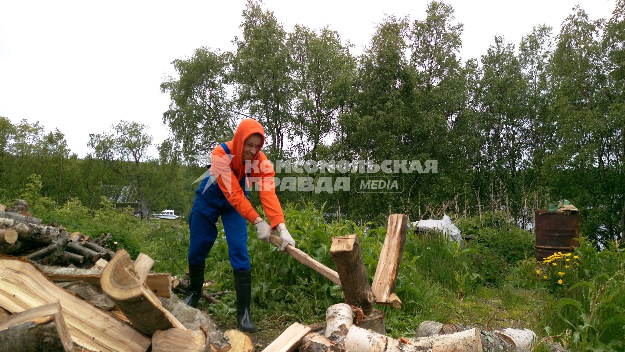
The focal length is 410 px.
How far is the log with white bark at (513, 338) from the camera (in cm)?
271.1
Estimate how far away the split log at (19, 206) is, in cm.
602.3
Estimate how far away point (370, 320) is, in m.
2.691
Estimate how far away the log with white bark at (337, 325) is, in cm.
240.2
